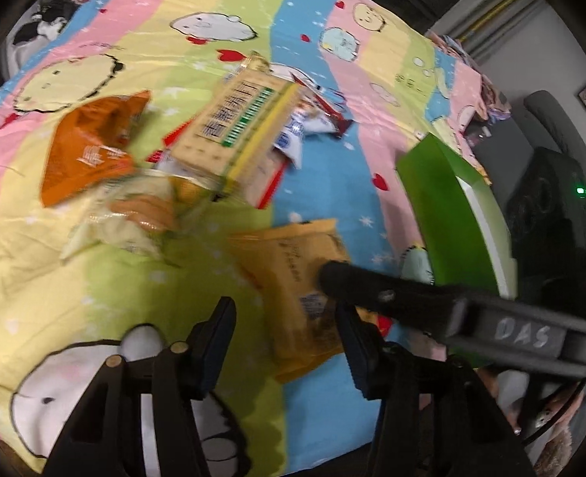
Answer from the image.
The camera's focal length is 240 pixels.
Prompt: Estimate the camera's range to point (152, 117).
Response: The depth is 15.6 centimetres.

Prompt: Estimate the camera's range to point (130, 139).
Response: The depth is 14.0 centimetres.

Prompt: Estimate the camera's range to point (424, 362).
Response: The depth is 6.7 centimetres.

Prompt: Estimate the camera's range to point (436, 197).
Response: The depth is 22.4 centimetres.

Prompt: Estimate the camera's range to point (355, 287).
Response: The depth is 9.6 centimetres.

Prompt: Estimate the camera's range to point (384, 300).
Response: The depth is 8.3 centimetres.

